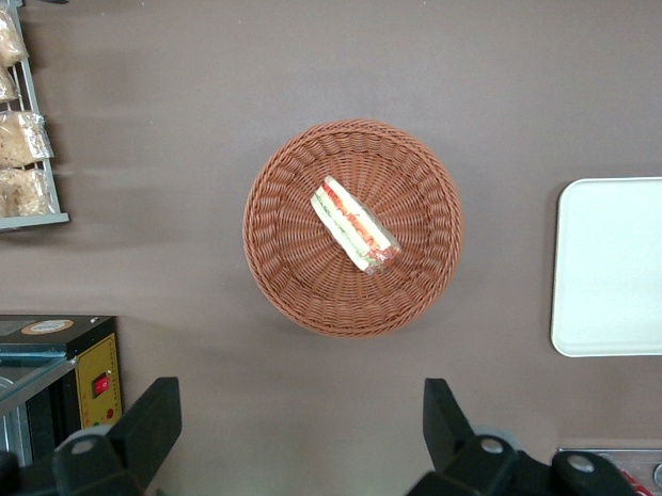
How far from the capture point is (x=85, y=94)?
1.948ft

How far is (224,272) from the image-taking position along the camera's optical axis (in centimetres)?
62.5

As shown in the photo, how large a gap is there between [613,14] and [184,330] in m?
0.754

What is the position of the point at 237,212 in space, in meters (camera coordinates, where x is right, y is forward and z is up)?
(-0.137, 0.610, 0.052)

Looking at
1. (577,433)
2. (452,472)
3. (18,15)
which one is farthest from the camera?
(577,433)

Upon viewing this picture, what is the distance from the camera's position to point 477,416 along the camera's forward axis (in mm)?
644

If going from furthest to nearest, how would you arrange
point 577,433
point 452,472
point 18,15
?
point 577,433
point 18,15
point 452,472

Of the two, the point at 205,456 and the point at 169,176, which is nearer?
the point at 169,176

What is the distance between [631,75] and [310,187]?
1.531 feet

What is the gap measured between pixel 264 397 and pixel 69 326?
0.301 metres

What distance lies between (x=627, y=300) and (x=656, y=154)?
213mm

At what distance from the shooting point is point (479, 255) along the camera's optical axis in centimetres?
60.6

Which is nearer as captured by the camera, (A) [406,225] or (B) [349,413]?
(A) [406,225]

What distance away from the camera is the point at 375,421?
0.652 metres

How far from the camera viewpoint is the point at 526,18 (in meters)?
0.556

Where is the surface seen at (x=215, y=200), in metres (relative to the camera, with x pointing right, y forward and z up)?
(-0.169, 0.609, 0.070)

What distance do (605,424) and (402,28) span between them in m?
0.671

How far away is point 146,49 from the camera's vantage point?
0.582 meters

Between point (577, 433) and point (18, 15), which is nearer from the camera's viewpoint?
point (18, 15)

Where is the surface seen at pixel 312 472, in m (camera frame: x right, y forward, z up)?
(-0.030, 0.670, -0.366)

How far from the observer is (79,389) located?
55.5 centimetres

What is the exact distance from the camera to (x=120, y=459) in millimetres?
105

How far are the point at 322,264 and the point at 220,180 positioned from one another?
0.192 meters
